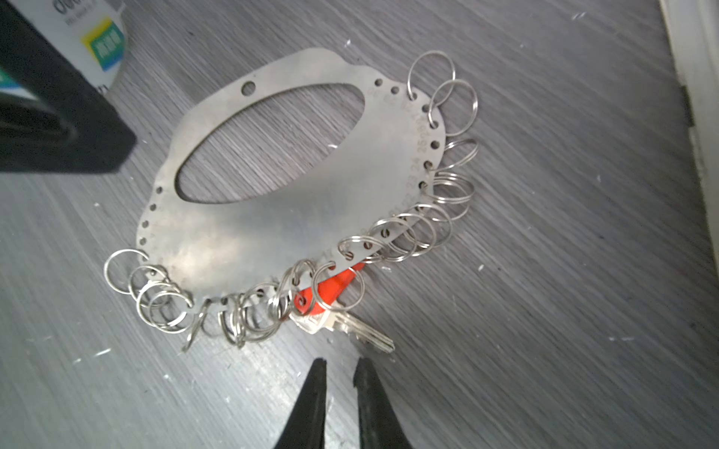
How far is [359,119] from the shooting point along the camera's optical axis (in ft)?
0.436

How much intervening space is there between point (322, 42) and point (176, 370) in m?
0.185

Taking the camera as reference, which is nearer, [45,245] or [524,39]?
[524,39]

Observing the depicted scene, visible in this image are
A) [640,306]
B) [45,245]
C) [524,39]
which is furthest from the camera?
[45,245]

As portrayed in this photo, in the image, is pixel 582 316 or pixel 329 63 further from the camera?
pixel 329 63

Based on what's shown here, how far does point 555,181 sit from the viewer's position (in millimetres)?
114

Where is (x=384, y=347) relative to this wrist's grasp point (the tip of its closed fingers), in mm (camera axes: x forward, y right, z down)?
(22, 20, 2)

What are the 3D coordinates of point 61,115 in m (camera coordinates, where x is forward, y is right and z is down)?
(0.067, -0.076, -0.028)

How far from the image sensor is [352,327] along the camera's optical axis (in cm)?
12.0

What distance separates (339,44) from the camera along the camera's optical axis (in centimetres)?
14.0

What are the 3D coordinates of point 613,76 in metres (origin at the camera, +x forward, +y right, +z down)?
(0.116, 0.124, -0.065)

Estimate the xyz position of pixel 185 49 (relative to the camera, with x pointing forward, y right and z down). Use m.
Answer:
(0.157, -0.098, -0.104)

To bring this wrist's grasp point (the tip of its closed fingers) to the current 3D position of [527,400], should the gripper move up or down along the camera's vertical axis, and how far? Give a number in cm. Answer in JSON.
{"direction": "down", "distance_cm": 1.8}

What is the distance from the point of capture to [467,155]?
0.121 m

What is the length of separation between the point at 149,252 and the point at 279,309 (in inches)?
3.24

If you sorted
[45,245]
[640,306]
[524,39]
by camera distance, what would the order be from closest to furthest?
[640,306] < [524,39] < [45,245]

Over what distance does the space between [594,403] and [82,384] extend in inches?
9.87

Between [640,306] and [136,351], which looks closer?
[640,306]

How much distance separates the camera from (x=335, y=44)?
0.141 metres

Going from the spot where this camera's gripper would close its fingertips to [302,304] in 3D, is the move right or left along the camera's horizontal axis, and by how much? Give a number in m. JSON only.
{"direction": "left", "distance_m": 0.019}

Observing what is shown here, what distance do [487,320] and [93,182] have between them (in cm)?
23.3

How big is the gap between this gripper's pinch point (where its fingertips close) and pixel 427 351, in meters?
0.044

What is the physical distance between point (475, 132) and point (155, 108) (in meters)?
0.184

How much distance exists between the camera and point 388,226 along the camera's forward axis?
4.85 inches

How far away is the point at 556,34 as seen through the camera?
0.122 metres

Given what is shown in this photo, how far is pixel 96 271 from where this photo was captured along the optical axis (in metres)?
0.147
